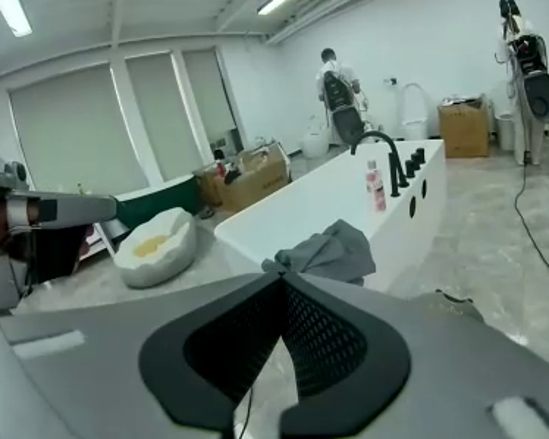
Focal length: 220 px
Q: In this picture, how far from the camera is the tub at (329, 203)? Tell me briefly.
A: Close to 4.9ft.
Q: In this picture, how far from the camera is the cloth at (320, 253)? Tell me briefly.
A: Close to 1.9ft.
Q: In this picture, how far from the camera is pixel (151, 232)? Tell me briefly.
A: Close to 7.2ft.
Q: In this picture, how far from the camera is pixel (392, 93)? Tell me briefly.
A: Close to 9.1ft.
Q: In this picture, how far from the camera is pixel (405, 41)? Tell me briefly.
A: Close to 7.2ft.
